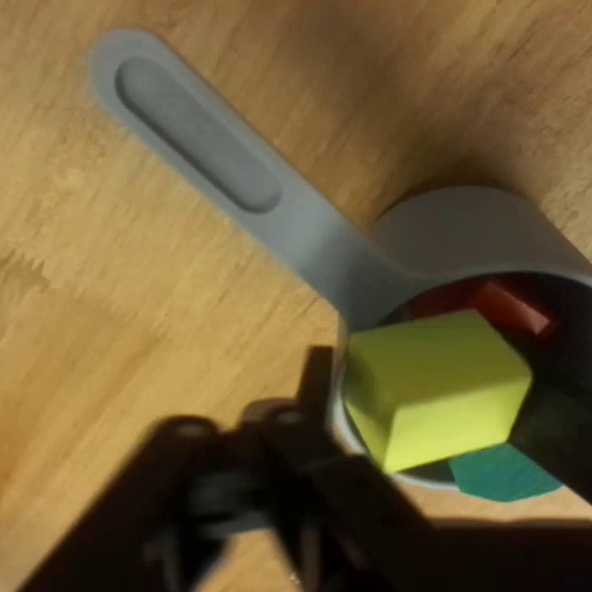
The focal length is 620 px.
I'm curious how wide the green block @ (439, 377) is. approximately 4.5 centimeters
